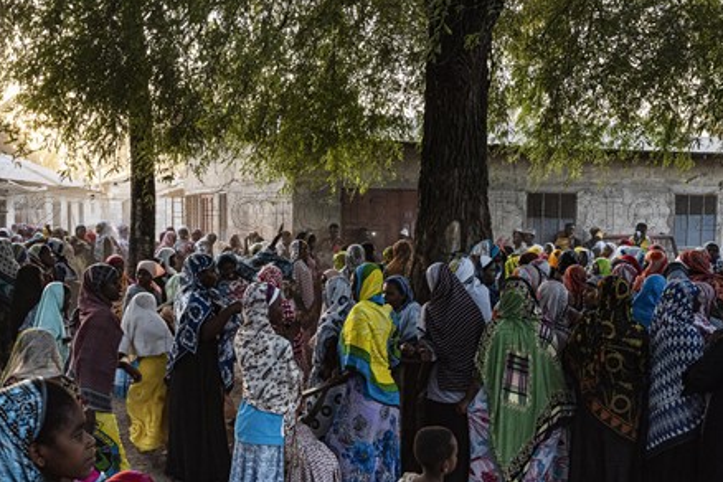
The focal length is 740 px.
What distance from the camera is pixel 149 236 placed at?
10751mm

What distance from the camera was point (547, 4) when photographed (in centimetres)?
985

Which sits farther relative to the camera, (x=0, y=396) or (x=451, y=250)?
(x=451, y=250)

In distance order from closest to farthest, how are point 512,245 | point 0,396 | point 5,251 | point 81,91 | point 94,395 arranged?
point 0,396, point 94,395, point 81,91, point 5,251, point 512,245

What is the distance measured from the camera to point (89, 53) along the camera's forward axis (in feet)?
21.0

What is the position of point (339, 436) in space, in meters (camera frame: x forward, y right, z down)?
(5.20, -0.16, 1.39)

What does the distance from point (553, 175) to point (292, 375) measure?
15165 millimetres

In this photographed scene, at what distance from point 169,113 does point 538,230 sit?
13497mm

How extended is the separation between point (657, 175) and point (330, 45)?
1394 cm

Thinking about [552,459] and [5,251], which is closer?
[552,459]

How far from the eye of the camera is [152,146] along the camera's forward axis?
757 centimetres

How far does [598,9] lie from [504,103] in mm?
2180

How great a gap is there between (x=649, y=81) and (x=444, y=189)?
250 centimetres

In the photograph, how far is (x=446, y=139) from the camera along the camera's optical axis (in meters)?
7.62

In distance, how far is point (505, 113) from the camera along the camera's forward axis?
1055cm

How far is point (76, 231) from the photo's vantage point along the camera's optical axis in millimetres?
14375

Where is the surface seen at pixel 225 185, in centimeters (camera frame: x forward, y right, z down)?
(1975, -367, -149)

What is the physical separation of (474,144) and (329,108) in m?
1.98

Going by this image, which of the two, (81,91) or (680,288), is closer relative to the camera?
(680,288)

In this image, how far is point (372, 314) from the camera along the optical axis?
5057mm

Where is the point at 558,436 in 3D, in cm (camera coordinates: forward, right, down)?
(560, 149, 148)

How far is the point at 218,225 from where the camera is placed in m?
20.4

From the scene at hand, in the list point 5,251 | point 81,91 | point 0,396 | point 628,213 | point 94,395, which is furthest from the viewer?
point 628,213
